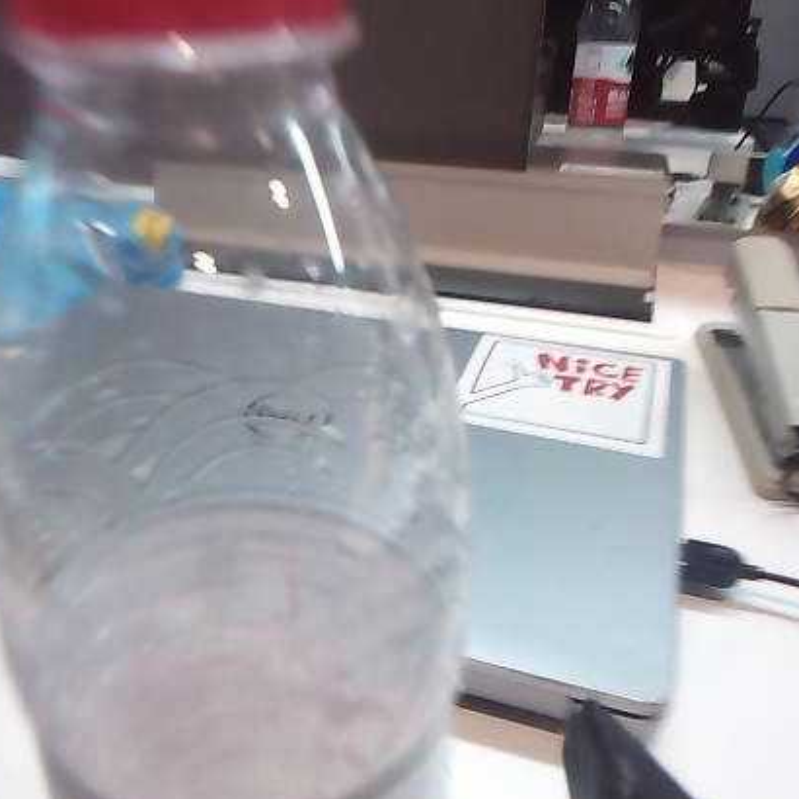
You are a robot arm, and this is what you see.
Distance from the fingertips to the laptop @ (573, 427): 11.8 in.
